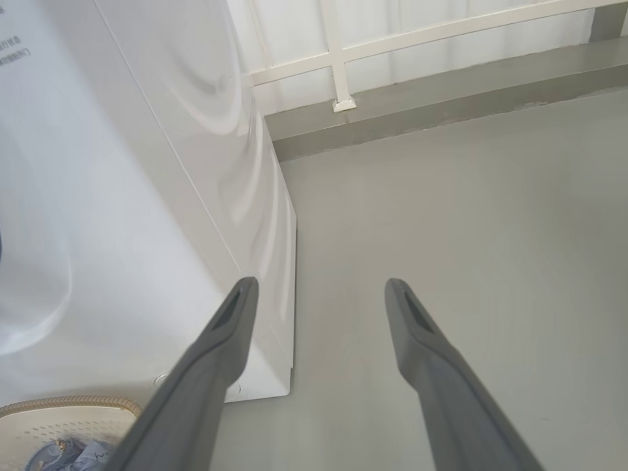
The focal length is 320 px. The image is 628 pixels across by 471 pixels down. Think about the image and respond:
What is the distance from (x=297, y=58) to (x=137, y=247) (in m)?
0.980

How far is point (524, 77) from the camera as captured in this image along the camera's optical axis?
0.968 m

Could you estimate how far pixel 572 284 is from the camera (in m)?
0.497

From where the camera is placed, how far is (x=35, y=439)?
0.413 m

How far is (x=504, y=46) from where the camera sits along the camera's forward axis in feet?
3.661

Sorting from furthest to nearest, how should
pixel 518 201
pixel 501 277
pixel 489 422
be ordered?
pixel 518 201, pixel 501 277, pixel 489 422

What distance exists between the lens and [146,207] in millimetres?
232

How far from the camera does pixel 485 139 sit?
0.892 metres

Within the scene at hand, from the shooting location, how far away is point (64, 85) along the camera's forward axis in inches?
7.13

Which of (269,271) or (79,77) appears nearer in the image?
(79,77)

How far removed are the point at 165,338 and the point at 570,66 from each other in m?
1.258

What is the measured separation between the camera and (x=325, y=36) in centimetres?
103.1

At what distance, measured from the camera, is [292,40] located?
1043mm

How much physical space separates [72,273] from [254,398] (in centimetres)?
28.5

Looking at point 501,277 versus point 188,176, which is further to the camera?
point 501,277

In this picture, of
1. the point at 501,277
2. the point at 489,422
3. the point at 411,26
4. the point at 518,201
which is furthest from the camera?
the point at 411,26

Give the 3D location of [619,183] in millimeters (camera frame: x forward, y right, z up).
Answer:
(645, 619, 106)

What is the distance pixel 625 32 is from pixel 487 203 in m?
0.985

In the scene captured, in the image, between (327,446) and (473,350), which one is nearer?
(327,446)

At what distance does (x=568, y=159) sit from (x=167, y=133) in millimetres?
854

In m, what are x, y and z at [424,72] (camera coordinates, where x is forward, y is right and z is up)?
(1.171, 0.388, 0.571)

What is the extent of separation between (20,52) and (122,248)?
138 mm

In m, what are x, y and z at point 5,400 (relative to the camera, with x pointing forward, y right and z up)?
(0.426, -0.447, -0.237)
